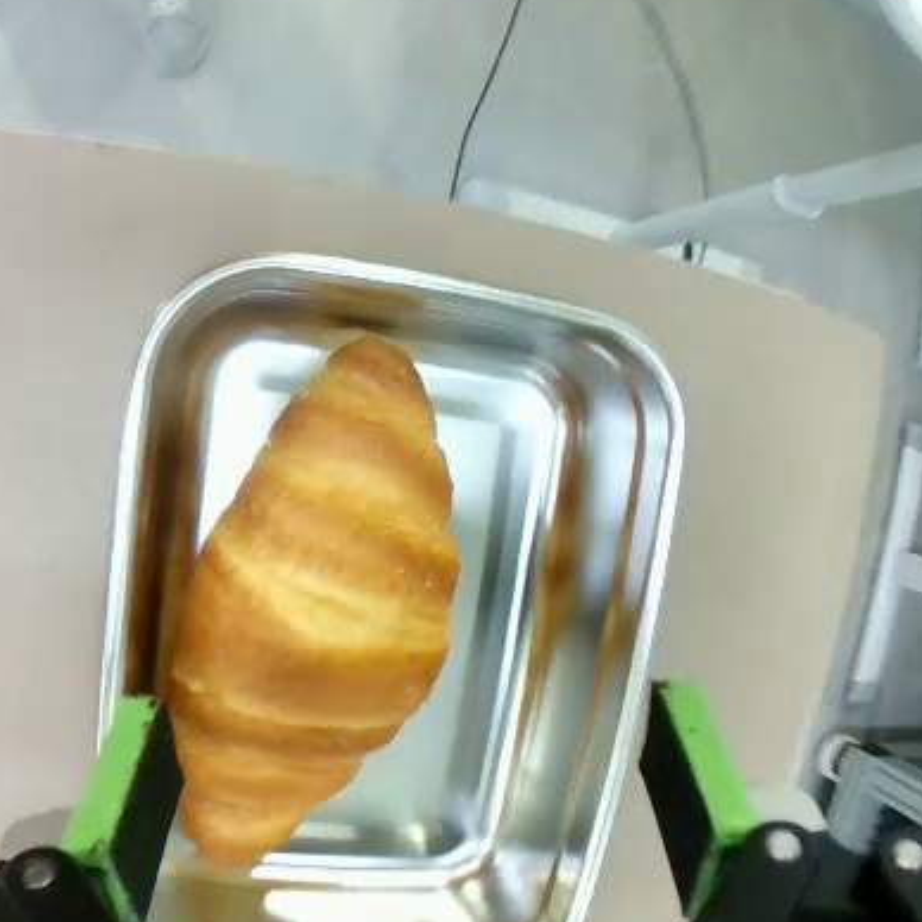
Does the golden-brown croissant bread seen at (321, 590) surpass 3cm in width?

Yes.

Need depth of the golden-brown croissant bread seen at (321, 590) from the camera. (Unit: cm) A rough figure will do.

About 19cm.

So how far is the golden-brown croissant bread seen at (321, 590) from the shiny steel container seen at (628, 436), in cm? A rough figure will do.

About 9cm.

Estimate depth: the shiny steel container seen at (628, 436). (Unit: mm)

About 210mm.

